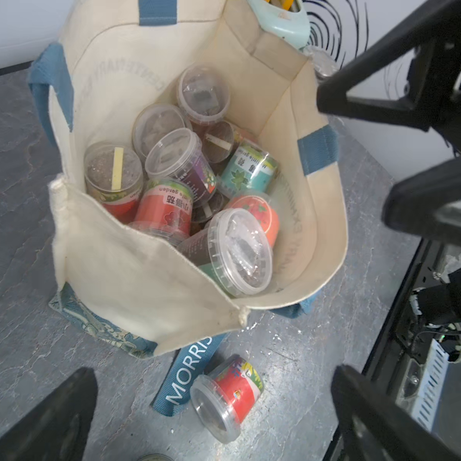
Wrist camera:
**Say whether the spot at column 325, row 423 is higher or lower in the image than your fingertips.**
lower

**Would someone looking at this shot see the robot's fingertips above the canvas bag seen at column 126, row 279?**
no

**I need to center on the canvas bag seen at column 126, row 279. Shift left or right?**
left

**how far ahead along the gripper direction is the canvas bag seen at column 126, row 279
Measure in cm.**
around 7.8 cm

